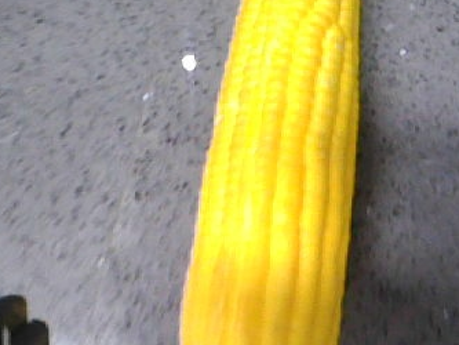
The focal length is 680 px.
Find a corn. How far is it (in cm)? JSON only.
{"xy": [262, 300], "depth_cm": 20.5}
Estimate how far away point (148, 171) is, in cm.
26.0
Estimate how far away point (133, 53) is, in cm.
27.1
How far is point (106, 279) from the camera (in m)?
0.251
